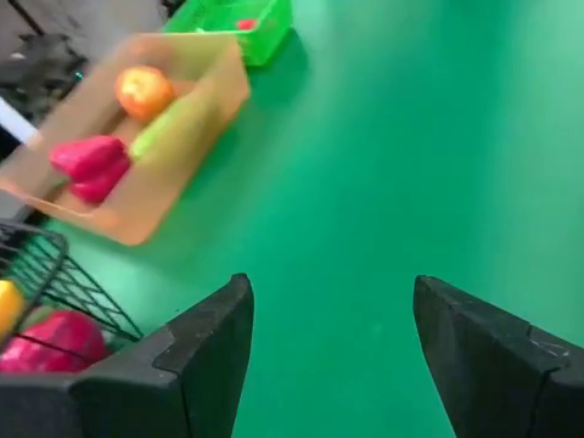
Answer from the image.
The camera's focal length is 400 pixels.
- How far back from the lens is pixel column 273, row 97?
- Somewhere near 0.456 m.
- Does the camera see pixel column 201, row 325 at a greater distance than pixel column 45, row 104? Write 1 for yes and 0 for no.
- 0
- what depth is pixel column 203, row 229 at
- About 0.375 m.
- If I drew a straight line from pixel column 424, row 271 to pixel column 201, row 325, how long would it be?
- approx 0.238 m
- What's the camera depth reading for pixel column 262, row 347?
- Maybe 0.290 m.
